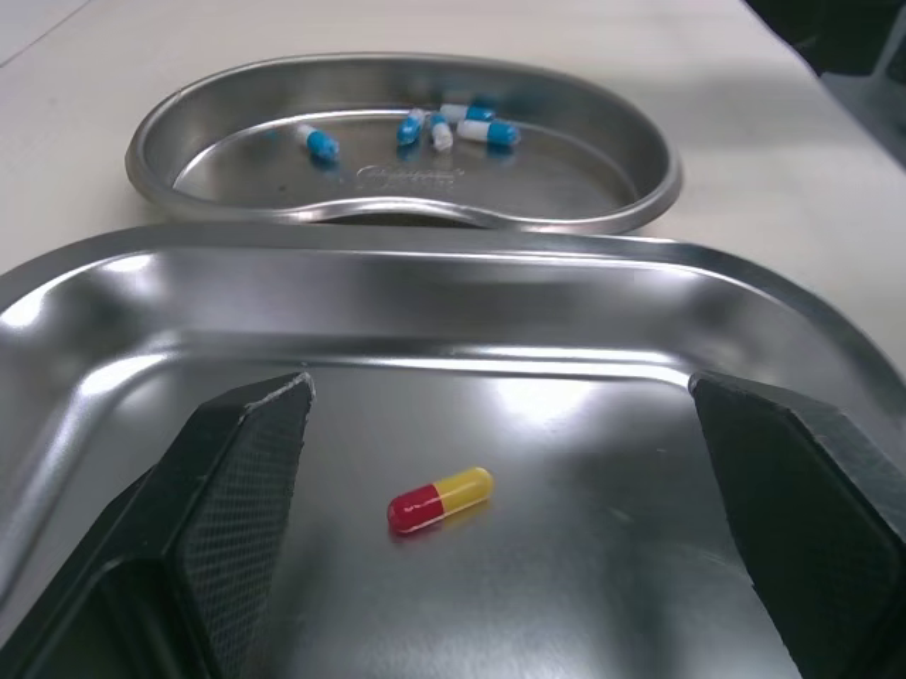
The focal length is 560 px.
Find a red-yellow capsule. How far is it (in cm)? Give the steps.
Location: (440, 498)
Endpoints: (388, 521), (491, 478)
Size in pixels = sqrt((491 - 388)^2 + (521 - 478)^2) = 112 px
True size ≈ 2.4 cm
Distance = focal length * true size / size in pixels = 560 * 2.4 / 112 = 12.0 cm
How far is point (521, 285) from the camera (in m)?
0.14
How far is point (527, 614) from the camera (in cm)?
10.5
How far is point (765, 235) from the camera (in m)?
0.19
